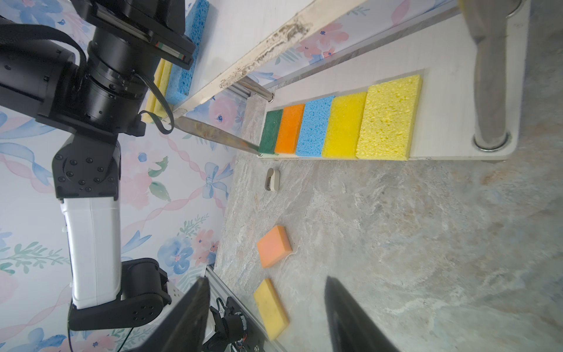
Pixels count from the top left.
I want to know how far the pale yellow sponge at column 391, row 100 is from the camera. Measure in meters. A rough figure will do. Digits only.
0.32
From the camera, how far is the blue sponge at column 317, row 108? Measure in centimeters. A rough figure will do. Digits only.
44
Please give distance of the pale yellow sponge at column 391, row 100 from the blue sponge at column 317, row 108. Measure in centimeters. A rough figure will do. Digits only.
15
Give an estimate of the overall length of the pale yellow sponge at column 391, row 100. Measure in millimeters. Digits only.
123
